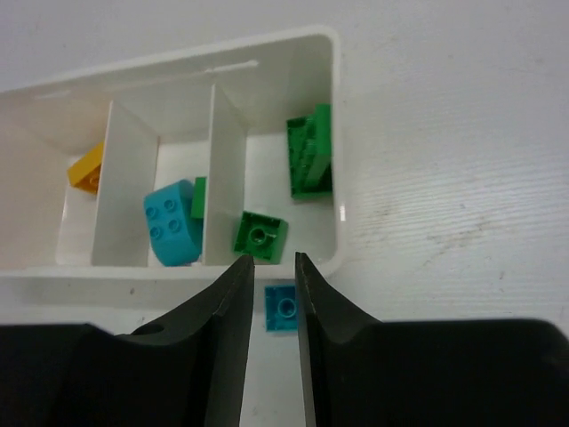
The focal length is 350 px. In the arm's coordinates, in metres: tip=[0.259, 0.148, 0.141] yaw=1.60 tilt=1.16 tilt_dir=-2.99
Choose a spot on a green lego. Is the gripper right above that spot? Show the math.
Green lego: at (261, 236)
Spot straight below the gripper: (325, 283)
Offset right in the picture ≈ -0.042 m
Offset up in the picture ≈ 0.034 m
Picture right, in the arm's axes = (cos(yaw), sin(yaw)) = (cos(1.60), sin(1.60)) = (-0.029, 1.000)
Picture up, in the arm's axes = (-sin(yaw), cos(yaw)) = (-1.000, -0.029)
Move = offset right × picture right + offset up × picture up = -0.042 × (-0.029, 1.000) + 0.034 × (-1.000, -0.029) = (-0.033, -0.043) m
Goal = tip + move = (0.259, 0.148) + (-0.033, -0.043) = (0.226, 0.105) m
Distance to move = √((-0.033)² + (-0.043)²) = 0.054 m
Lined up (within 0.02 m)? 0.054 ≥ 0.02, so no
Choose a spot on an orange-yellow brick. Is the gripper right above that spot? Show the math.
Orange-yellow brick: at (84, 173)
Spot straight below the gripper: (325, 283)
Offset right in the picture ≈ -0.198 m
Offset up in the picture ≈ 0.097 m
Picture right, in the arm's axes = (cos(yaw), sin(yaw)) = (cos(1.60), sin(1.60)) = (-0.029, 1.000)
Picture up, in the arm's axes = (-sin(yaw), cos(yaw)) = (-1.000, -0.029)
Move = offset right × picture right + offset up × picture up = -0.198 × (-0.029, 1.000) + 0.097 × (-1.000, -0.029) = (-0.091, -0.201) m
Goal = tip + move = (0.259, 0.148) + (-0.091, -0.201) = (0.168, -0.053) m
Distance to move = √((-0.091)² + (-0.201)²) = 0.221 m
Lined up (within 0.02 m)? 0.221 ≥ 0.02, so no
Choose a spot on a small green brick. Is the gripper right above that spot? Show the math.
Small green brick: at (198, 184)
Spot straight below the gripper: (325, 283)
Offset right in the picture ≈ -0.085 m
Offset up in the picture ≈ 0.073 m
Picture right, in the arm's axes = (cos(yaw), sin(yaw)) = (cos(1.60), sin(1.60)) = (-0.029, 1.000)
Picture up, in the arm's axes = (-sin(yaw), cos(yaw)) = (-1.000, -0.029)
Move = offset right × picture right + offset up × picture up = -0.085 × (-0.029, 1.000) + 0.073 × (-1.000, -0.029) = (-0.071, -0.087) m
Goal = tip + move = (0.259, 0.148) + (-0.071, -0.087) = (0.188, 0.061) m
Distance to move = √((-0.071)² + (-0.087)²) = 0.112 m
Lined up (within 0.02 m)? 0.112 ≥ 0.02, so no
